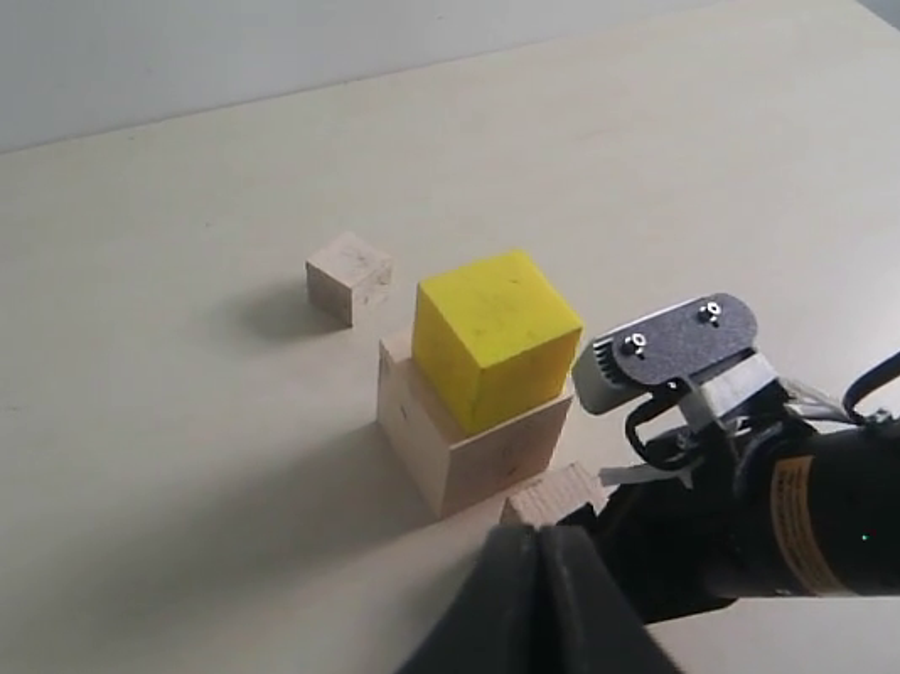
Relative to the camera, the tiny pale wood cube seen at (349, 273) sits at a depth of 54 cm.
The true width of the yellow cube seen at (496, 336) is 8 cm.
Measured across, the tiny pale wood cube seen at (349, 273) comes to 5 cm.
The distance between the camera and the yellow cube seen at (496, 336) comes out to 40 cm.
